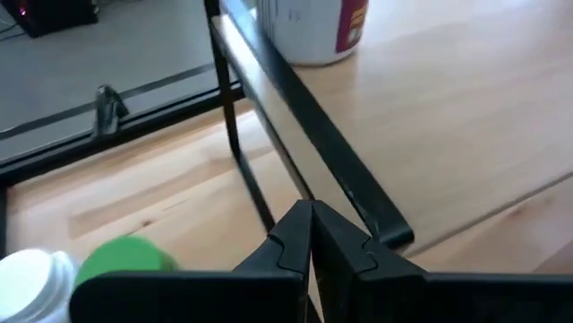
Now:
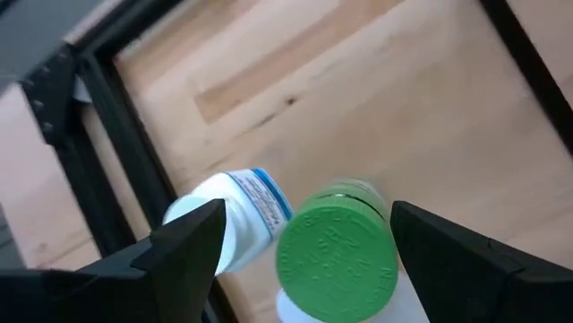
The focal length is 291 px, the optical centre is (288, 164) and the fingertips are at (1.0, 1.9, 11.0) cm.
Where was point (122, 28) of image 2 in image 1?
[18, 169]
